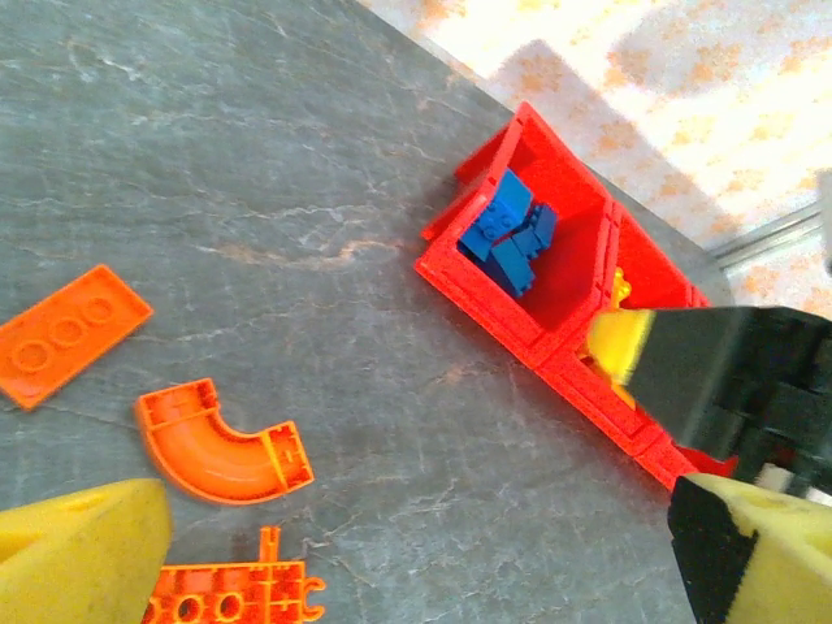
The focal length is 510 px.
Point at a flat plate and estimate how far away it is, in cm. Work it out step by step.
Position in the image: (72, 332)
Opposite edges: (40, 303), (87, 365)
Apparent size = sqrt((87 - 40)**2 + (365 - 303)**2) = 78 px
Physical size ~ 3.3 cm
Distance = focal length * physical size / apparent size = 510 * 3.3 / 78 = 21.6 cm
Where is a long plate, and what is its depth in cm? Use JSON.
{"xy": [235, 599], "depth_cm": 20.8}
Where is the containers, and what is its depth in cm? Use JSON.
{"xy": [488, 313], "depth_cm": 35.6}
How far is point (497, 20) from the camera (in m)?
0.52
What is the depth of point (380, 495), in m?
0.29
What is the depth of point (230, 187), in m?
0.31
